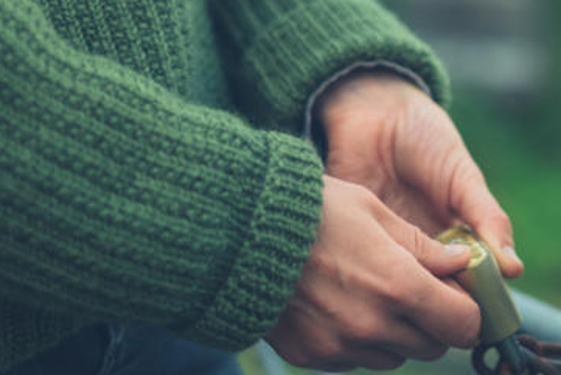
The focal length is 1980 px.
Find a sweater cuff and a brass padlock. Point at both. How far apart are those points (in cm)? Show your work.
Sweater cuff: at (266, 251), depth ≈ 97.3 cm
Brass padlock: at (485, 287), depth ≈ 104.1 cm
Offset in the image plane ≈ 10.6 cm
Depth offset = 104.1 - 97.3 = 6.8 cm
Straight-line distance = sqrt(offset in the image plane^2 + depth offset^2) = sqrt(10.6^2 + 6.8^2) = 12.6 cm
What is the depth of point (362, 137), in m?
1.20
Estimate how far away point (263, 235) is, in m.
0.97
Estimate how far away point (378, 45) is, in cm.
123.3
